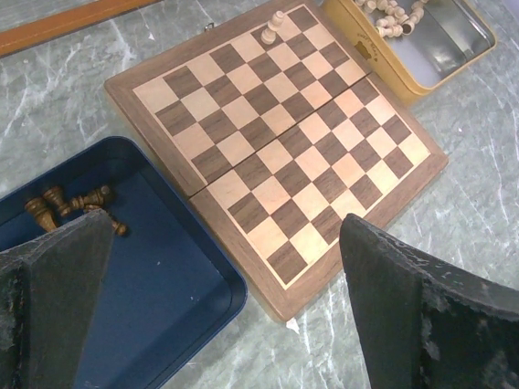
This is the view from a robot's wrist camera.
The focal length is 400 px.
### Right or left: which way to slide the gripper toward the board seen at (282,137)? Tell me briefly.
To center on the board seen at (282,137), the arm must translate right.

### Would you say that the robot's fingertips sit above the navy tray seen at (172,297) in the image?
Yes.

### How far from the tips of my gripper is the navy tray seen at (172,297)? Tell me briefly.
The distance separating the navy tray seen at (172,297) from the fingertips is 234 mm.

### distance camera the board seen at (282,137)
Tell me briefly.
The camera sees the board seen at (282,137) at a depth of 420 mm.

